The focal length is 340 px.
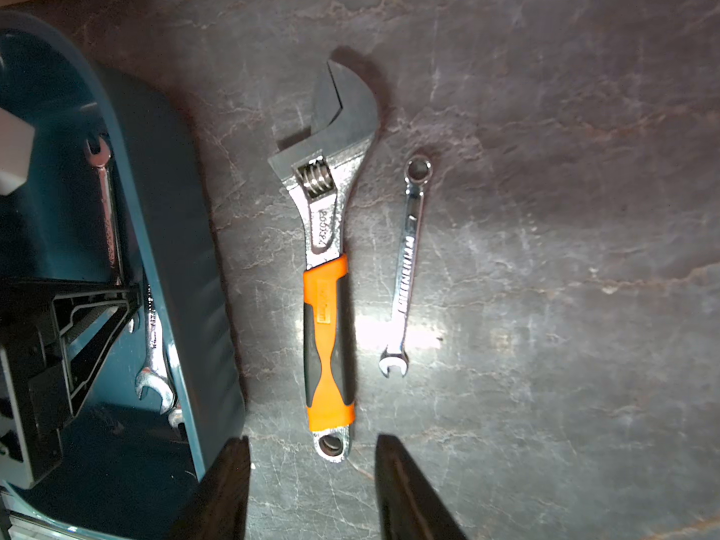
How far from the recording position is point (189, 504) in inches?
2.59

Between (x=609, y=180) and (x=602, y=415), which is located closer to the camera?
(x=609, y=180)

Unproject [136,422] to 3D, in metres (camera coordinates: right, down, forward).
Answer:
(-0.170, 0.109, 0.233)

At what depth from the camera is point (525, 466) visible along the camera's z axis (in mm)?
200

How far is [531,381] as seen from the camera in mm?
186

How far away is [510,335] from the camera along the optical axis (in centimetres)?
18.1

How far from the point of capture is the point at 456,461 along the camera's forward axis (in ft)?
0.68

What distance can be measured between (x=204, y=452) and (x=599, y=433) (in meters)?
0.19

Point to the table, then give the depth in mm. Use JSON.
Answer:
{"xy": [613, 232], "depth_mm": 163}

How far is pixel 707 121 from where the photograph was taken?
14.9 centimetres

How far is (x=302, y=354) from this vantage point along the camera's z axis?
0.20 m

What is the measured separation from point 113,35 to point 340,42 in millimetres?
129

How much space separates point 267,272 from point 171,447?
14.9 cm

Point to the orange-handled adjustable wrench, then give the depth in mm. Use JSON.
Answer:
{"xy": [323, 227], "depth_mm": 168}

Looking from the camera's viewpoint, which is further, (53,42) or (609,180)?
(609,180)

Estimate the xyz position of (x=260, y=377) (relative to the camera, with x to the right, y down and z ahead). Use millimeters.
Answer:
(-65, 65, 211)

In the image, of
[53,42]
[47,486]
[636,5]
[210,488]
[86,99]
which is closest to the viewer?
[210,488]

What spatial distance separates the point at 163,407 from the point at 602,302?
0.869ft

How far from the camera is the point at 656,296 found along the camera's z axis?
0.550 feet
